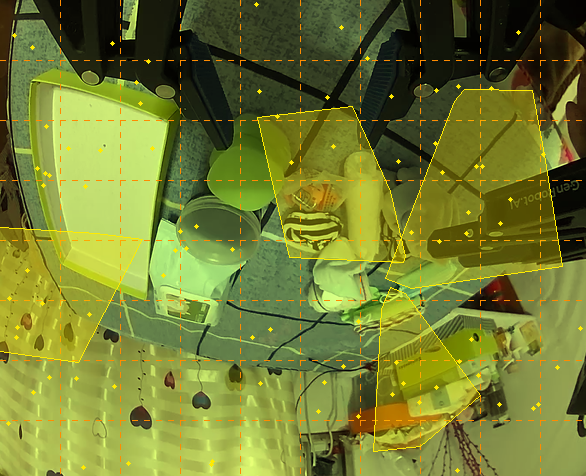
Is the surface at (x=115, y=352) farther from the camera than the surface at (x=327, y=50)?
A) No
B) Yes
B
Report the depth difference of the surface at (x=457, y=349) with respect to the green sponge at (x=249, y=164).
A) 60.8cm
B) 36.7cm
B
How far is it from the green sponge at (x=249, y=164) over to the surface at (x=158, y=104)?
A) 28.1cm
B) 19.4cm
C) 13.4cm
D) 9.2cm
D
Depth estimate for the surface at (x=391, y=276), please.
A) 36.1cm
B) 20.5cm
A
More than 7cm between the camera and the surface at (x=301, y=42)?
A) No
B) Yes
B
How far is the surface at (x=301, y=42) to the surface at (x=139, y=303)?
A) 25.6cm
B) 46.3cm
B
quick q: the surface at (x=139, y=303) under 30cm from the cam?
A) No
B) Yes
A
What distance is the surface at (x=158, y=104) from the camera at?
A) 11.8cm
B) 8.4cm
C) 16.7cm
C
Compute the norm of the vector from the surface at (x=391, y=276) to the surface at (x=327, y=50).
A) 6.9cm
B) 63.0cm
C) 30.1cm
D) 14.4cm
C
